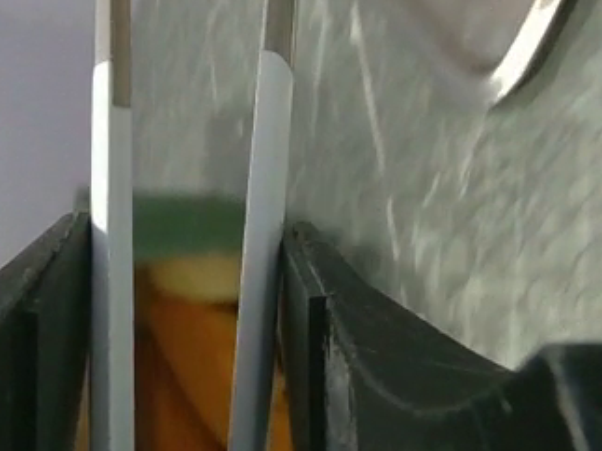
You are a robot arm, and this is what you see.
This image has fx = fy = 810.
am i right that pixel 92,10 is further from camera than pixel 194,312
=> yes
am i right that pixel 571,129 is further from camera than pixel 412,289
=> no
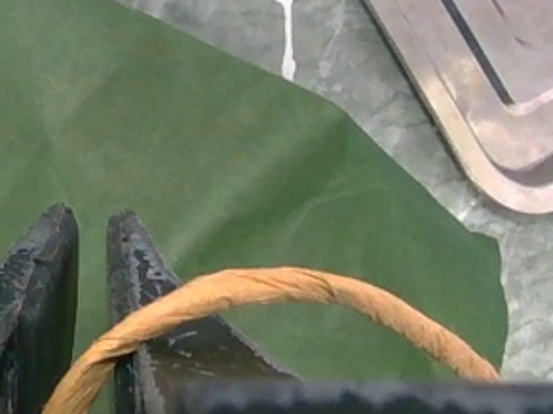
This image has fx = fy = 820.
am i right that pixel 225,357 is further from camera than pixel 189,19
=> no
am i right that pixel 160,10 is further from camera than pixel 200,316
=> yes
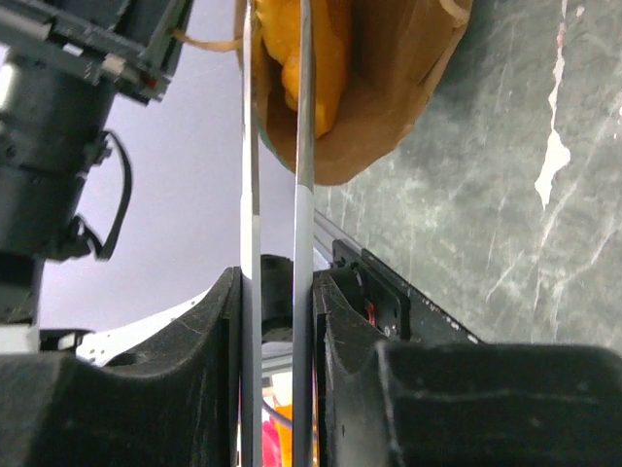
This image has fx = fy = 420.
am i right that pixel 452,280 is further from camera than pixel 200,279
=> no
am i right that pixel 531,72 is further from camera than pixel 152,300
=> no
